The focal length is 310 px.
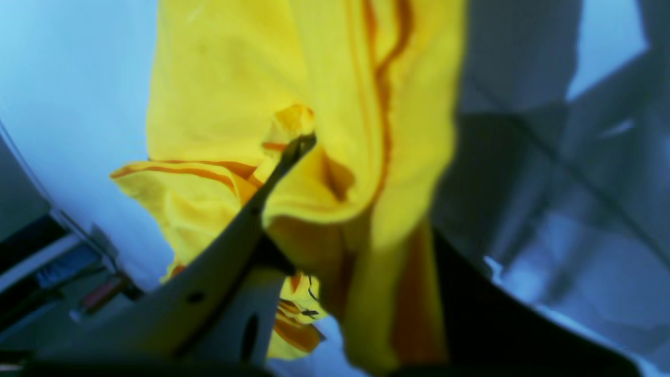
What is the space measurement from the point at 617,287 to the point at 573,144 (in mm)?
55

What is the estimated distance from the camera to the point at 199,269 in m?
0.066

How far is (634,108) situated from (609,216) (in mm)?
33

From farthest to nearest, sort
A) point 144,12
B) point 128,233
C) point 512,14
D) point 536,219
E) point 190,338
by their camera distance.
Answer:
point 128,233 > point 144,12 > point 536,219 > point 512,14 > point 190,338

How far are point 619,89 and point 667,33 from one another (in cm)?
1.3

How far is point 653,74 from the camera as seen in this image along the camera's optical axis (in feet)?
0.224

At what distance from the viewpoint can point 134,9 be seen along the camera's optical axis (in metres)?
0.153

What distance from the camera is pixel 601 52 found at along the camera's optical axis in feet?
0.233

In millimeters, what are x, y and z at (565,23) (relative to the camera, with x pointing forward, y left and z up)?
(71, -53, 37)

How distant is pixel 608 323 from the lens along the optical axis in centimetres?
11.2

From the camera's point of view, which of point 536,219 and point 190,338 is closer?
point 190,338

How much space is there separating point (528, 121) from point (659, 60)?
2.8 cm

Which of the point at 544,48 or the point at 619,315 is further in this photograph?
the point at 619,315

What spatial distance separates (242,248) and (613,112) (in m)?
0.095

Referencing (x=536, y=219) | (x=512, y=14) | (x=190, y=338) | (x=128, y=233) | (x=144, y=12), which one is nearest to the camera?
(x=190, y=338)

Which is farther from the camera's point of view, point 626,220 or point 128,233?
point 128,233

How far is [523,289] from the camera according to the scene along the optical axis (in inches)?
4.86

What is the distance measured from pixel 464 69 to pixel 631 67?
3.5 cm

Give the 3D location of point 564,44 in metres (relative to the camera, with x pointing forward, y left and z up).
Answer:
(0.074, -0.054, 0.034)

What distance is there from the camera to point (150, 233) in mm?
418

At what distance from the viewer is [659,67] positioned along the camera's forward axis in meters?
0.067

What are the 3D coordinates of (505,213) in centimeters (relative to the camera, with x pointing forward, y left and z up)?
(10.9, -5.9, -0.9)

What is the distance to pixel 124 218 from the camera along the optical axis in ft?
1.475
